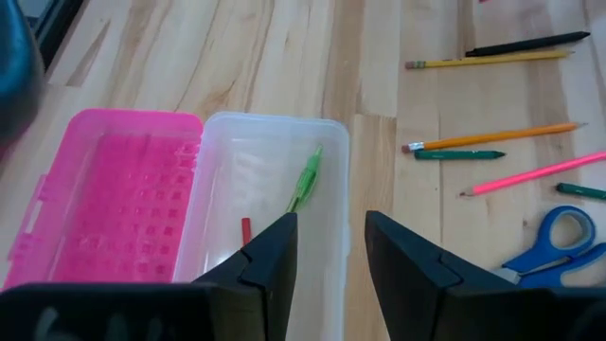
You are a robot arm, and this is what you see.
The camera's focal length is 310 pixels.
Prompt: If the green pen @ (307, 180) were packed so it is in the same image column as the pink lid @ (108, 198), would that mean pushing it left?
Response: yes

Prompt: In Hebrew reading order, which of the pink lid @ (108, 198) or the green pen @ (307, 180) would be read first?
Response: the green pen

